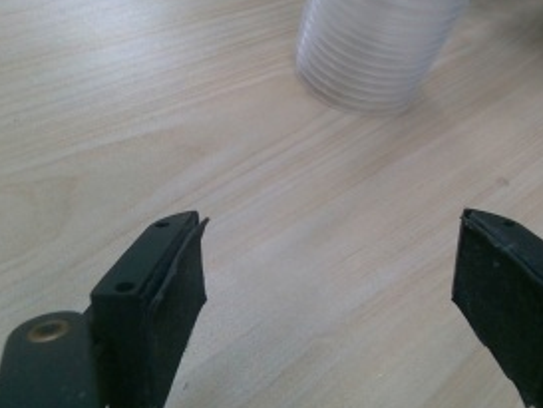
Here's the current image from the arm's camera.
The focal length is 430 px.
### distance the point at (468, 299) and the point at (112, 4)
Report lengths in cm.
~23.3 cm

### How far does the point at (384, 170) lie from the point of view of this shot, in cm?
~20.3 cm

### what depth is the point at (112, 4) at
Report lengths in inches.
~9.4 in

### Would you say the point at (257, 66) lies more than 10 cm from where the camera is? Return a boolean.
True

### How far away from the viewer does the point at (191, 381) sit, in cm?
~14.0 cm

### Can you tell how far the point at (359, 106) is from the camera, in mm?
~216 mm

